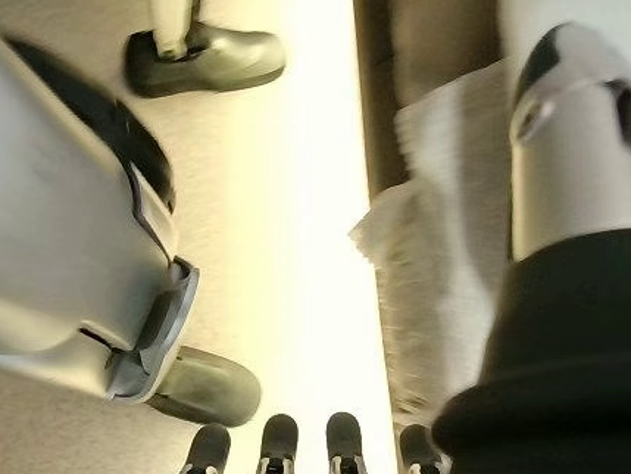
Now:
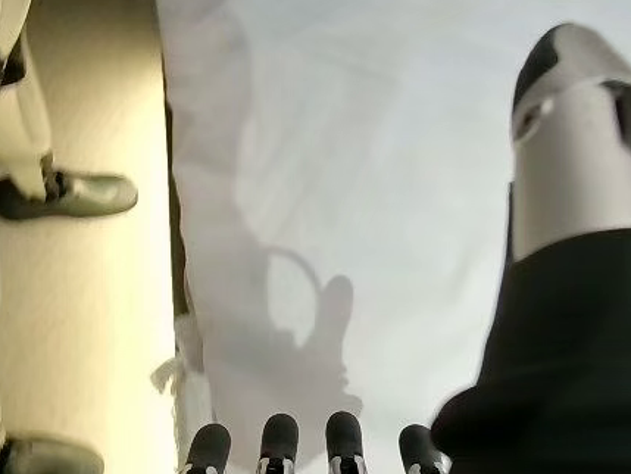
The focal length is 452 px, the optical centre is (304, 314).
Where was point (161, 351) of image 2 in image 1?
[323, 254]
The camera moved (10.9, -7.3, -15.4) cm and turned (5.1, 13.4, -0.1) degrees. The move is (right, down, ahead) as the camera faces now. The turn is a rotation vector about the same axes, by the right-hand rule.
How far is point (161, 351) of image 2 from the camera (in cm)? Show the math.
Match in image 1: (323, 254)
Lens distortion: small
Corrected for the turn = (323, 254) rotated by (-5.1, -13.4, 0.1) degrees = (216, 294)
Shift in y = 294 - 351 = -57 px
Pixels from centre = 294 - 314 = -20 px
Depth = (focal length × move down - pixels from centre × move ahead) / shift = (452 × (-7.3) - (-20) × (-15.4)) / (-57) = (-3299.6 - 308) / (-57) = -3607.6 / (-57) = 63.3 cm
